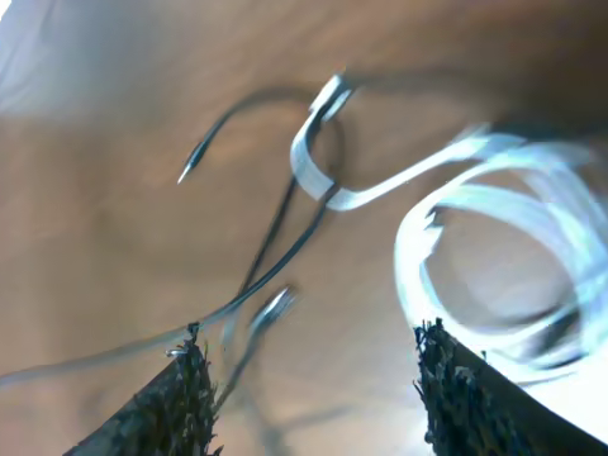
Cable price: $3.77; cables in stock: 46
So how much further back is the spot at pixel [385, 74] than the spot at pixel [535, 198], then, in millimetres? The spot at pixel [385, 74] sits 41 millimeters further back.
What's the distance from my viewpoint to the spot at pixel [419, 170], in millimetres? Roughly 214 millimeters.
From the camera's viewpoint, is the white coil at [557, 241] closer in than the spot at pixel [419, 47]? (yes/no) Yes
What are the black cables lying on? A brown surface.
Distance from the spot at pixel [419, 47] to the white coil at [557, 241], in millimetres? ~115 millimeters
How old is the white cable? The photo can't show how old the white cable is.
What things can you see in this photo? I can see a looped white cable, thin black cables with metallic-looking tips, a brown surface and two dark, bristly gripper fingers.
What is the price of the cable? The cable's price is $3.77.
